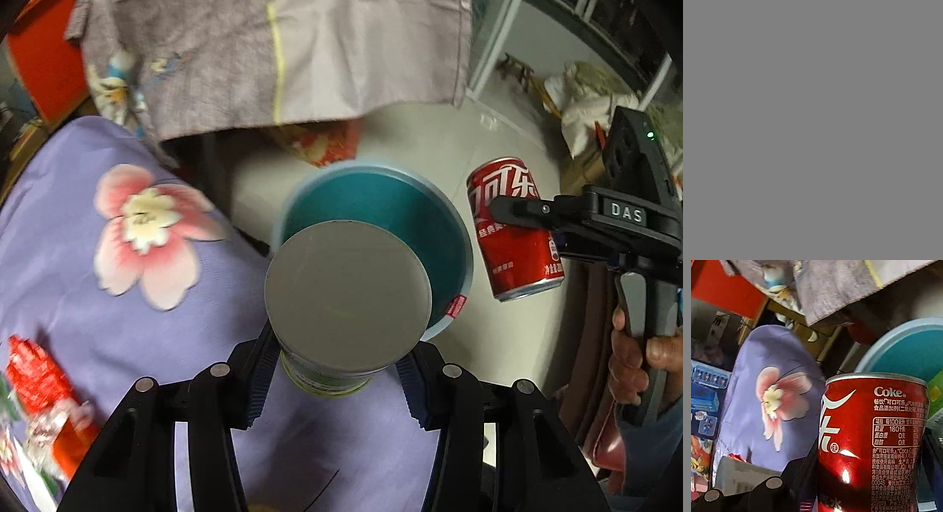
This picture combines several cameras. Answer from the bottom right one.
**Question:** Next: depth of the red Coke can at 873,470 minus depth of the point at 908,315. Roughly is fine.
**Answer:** Around -750 mm

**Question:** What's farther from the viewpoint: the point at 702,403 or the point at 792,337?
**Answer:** The point at 702,403

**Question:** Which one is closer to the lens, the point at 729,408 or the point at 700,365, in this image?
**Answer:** The point at 729,408

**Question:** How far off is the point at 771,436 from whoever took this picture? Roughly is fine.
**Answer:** Around 385 mm

